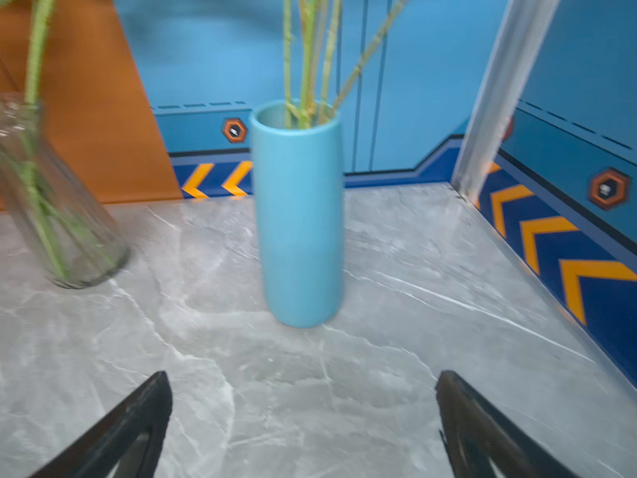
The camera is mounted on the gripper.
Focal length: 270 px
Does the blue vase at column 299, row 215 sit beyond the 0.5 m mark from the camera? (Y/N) N
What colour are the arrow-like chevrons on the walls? Yellow-orange
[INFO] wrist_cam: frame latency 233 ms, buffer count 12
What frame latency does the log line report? The log line reports a frame latency of 233 ms.
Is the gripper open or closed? The gripper is open, with a wide gap between its fingers.
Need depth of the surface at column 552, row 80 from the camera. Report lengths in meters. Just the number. 0.393
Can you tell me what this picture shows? Two dark gripper fingers reach over a grey marbled surface where a blue vase and a clear glass vase hold green stems, with blue and orange panels behind.
